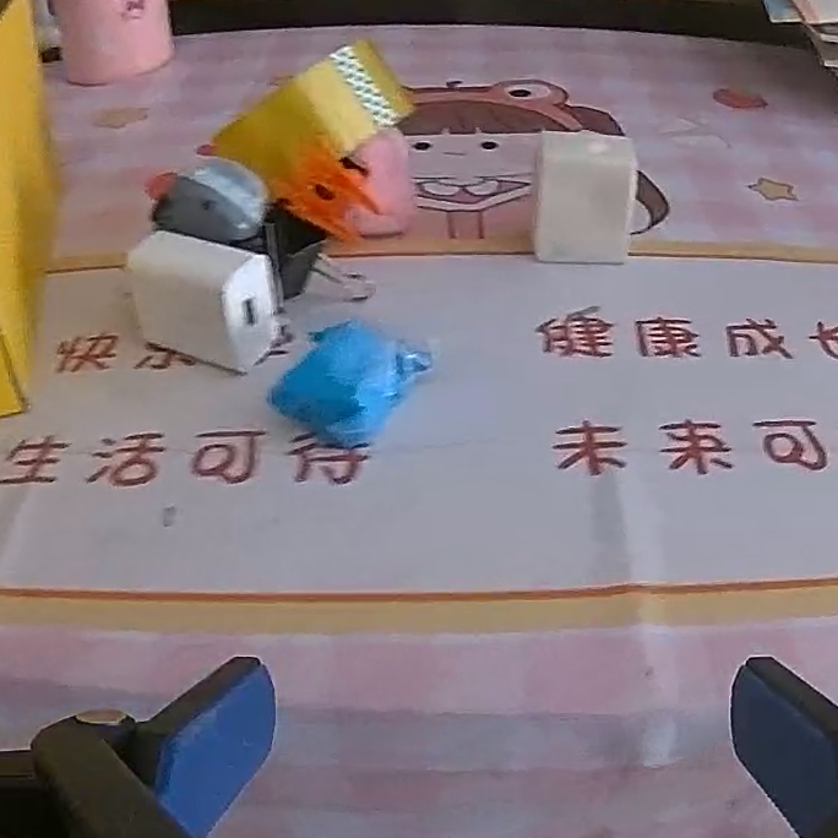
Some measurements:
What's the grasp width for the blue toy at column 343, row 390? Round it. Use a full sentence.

The true width of the blue toy at column 343, row 390 is 4 cm.

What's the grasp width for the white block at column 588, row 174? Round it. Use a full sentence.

The true width of the white block at column 588, row 174 is 4 cm.

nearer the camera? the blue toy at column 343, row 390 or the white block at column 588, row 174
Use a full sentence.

The blue toy at column 343, row 390 and the white block at column 588, row 174 differ in depth, and the closer of them is the blue toy.

